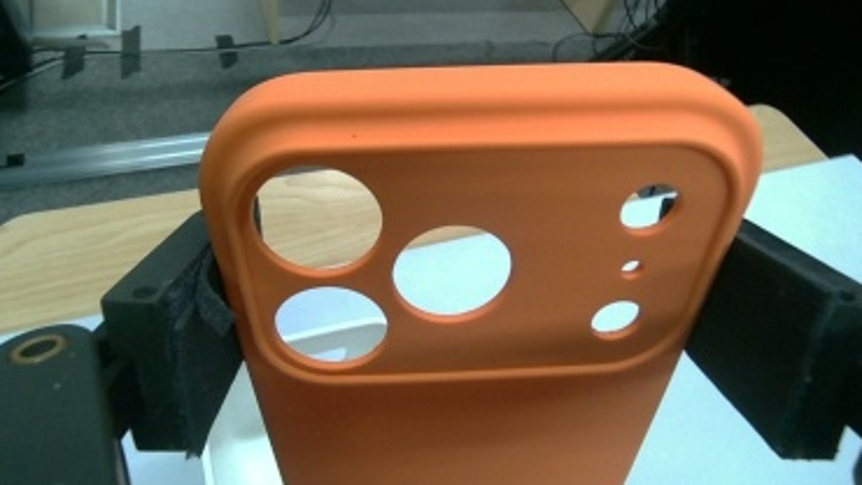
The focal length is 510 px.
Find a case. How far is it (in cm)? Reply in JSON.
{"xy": [518, 406], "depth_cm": 9.0}
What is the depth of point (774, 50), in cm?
126.4
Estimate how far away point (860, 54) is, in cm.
106.7
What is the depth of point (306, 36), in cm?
162.3
